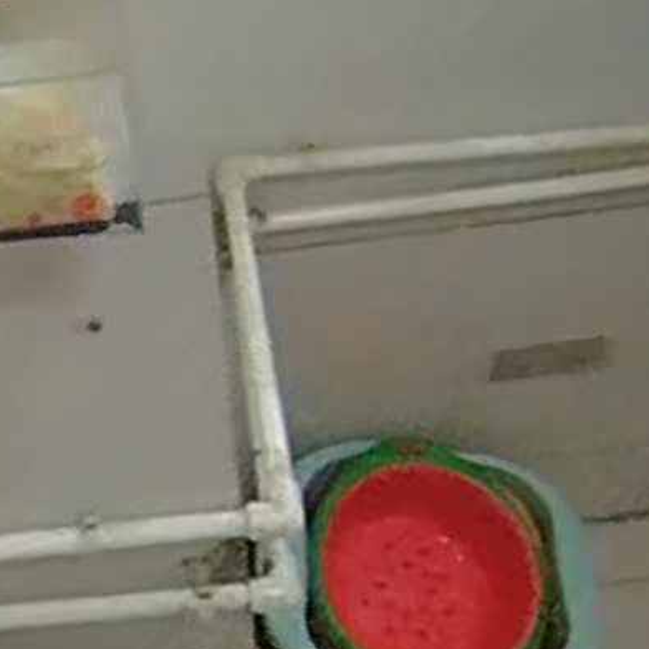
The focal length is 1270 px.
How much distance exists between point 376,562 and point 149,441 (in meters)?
0.73

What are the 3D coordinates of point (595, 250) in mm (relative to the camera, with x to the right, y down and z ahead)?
(318, -88, 1531)

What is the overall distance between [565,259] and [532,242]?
2.34 inches

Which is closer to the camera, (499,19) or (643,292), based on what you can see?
(499,19)

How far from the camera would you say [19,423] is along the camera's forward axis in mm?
895

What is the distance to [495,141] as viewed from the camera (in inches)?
51.84

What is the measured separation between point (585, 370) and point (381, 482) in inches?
13.63

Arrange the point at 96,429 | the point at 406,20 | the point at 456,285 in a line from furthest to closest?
the point at 456,285, the point at 406,20, the point at 96,429

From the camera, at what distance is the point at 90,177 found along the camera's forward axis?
61.0 centimetres

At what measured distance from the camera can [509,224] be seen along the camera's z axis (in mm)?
1459

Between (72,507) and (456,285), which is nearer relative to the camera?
(72,507)

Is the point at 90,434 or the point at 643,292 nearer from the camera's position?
the point at 90,434

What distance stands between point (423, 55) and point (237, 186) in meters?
0.27

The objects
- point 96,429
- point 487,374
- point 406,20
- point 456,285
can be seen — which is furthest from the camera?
point 487,374

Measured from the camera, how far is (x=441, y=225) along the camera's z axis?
1.44 m

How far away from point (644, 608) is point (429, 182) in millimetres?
730

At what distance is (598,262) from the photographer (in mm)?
1551

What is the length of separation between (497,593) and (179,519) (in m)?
0.76

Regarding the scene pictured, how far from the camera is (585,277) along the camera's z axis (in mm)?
1588

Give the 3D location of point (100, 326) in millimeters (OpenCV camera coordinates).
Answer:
(-149, 2, 832)

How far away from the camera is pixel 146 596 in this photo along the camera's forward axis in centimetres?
105.5

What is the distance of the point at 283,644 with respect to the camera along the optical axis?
4.782ft

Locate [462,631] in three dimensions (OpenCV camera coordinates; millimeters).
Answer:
(169, 380, 1627)
